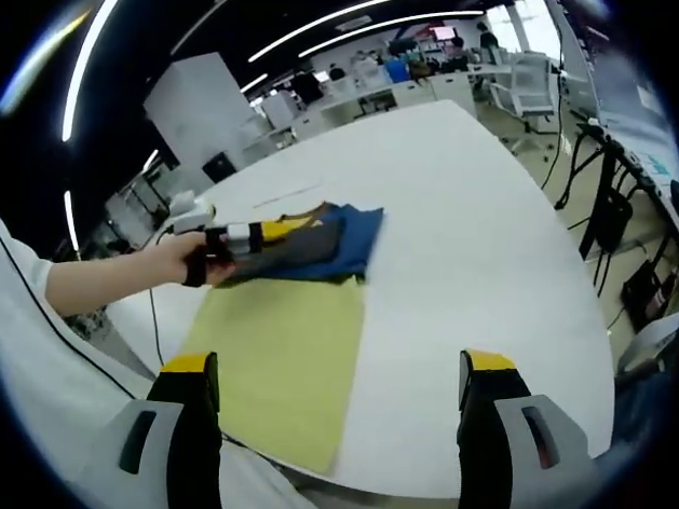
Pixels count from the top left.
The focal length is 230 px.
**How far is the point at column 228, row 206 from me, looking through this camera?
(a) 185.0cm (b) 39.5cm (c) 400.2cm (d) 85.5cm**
d

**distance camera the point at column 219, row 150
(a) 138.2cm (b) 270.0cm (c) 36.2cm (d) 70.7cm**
b

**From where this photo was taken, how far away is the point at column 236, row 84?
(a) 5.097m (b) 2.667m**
b

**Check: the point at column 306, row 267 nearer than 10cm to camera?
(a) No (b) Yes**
a

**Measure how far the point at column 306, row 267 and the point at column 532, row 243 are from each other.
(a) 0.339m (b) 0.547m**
a

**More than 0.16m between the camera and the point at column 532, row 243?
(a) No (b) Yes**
b

